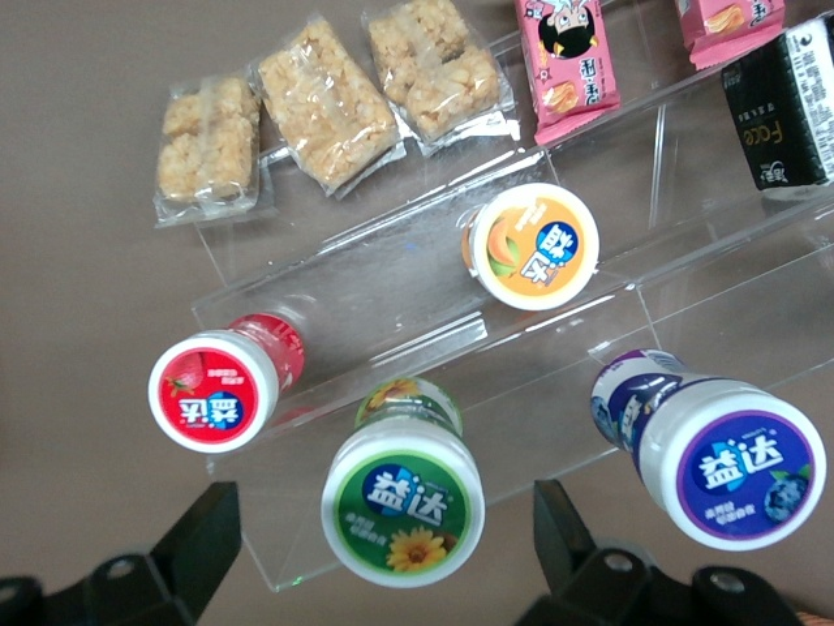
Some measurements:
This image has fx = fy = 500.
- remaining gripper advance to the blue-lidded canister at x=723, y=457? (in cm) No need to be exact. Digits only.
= 1
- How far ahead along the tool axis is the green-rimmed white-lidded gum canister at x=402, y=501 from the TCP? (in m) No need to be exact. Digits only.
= 0.01
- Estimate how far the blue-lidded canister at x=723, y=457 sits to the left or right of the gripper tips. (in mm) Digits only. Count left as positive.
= -108
